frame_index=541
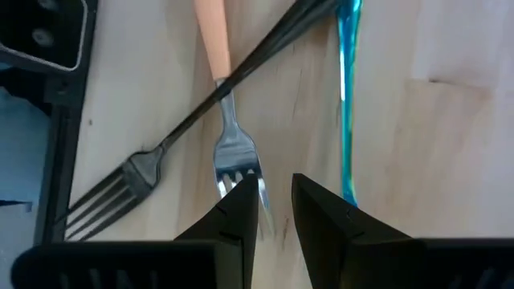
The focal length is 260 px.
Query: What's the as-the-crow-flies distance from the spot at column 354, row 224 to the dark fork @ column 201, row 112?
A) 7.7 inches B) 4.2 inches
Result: B)
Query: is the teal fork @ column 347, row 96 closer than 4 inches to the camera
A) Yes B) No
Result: B)
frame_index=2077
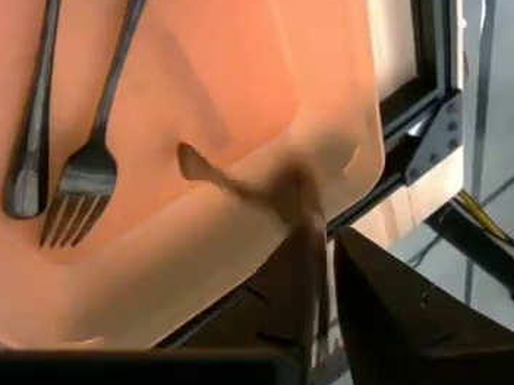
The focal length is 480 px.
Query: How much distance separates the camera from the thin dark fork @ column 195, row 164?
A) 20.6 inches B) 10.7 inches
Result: B)
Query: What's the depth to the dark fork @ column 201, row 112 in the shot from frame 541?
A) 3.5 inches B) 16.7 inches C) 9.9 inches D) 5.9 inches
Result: D)
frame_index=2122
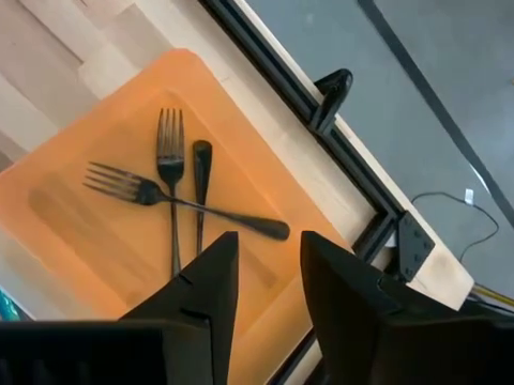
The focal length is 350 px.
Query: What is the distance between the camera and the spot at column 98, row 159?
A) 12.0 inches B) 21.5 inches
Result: A)
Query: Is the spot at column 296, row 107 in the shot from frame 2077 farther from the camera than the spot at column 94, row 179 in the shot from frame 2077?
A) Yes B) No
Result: A)
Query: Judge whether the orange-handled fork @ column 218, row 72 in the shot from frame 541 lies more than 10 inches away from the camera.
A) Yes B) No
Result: B)
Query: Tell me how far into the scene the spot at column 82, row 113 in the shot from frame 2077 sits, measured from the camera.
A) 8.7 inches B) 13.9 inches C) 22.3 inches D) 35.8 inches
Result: A)
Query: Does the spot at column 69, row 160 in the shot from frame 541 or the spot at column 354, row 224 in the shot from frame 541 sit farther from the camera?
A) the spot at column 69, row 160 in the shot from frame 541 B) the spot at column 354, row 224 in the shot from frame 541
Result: A)
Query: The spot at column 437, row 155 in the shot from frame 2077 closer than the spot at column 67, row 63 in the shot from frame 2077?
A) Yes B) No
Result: B)
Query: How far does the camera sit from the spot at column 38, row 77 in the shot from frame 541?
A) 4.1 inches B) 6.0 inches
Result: B)
